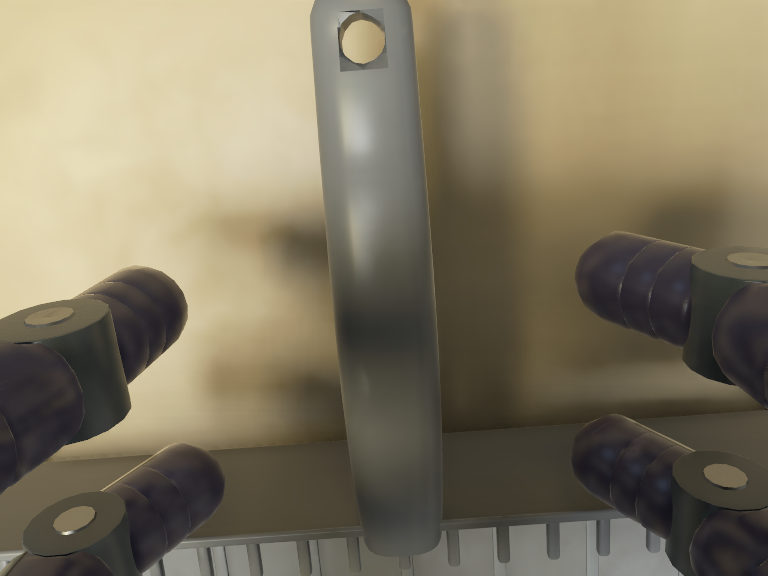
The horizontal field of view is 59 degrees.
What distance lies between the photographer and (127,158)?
19.2 centimetres

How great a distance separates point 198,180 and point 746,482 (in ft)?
0.504

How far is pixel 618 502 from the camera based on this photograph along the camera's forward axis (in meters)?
0.145

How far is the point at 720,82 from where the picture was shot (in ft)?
0.615

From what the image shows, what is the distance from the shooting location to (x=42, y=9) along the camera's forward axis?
0.182 meters

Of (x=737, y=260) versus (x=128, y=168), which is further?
(x=128, y=168)

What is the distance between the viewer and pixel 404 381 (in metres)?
0.149

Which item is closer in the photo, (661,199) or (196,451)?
(196,451)

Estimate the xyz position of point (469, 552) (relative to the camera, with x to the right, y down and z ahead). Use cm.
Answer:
(2.8, 8.6, 21.9)

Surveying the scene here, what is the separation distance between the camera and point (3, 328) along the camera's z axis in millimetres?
112

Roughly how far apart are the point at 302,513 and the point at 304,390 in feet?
0.143

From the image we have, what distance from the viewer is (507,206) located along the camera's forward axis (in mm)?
195

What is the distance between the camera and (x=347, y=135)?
0.132 meters

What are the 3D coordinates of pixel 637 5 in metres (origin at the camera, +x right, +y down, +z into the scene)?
(0.068, -0.076, 0.182)

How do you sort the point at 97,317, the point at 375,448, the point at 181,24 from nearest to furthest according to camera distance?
the point at 97,317 → the point at 375,448 → the point at 181,24

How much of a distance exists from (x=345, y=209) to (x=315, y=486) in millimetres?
87

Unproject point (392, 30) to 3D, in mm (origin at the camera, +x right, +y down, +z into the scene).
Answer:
(2, -49, 129)

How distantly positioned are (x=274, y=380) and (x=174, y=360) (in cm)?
3.1

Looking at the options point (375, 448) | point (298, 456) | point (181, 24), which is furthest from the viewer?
point (298, 456)

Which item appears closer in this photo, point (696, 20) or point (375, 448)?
point (375, 448)

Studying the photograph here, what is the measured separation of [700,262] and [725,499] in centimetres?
4.5

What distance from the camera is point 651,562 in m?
0.221
